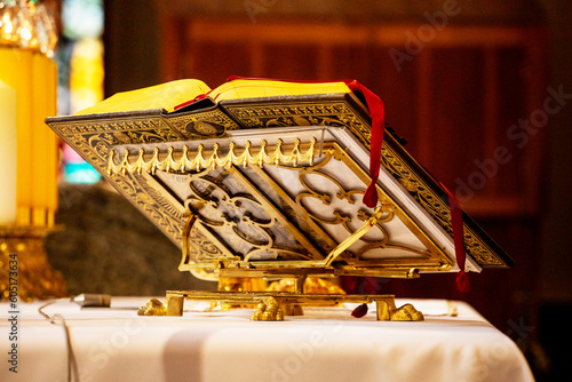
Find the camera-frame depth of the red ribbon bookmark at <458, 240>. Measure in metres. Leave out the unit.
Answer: 1.38
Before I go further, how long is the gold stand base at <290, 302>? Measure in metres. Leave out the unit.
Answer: 0.34
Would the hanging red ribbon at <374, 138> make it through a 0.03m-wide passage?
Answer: yes
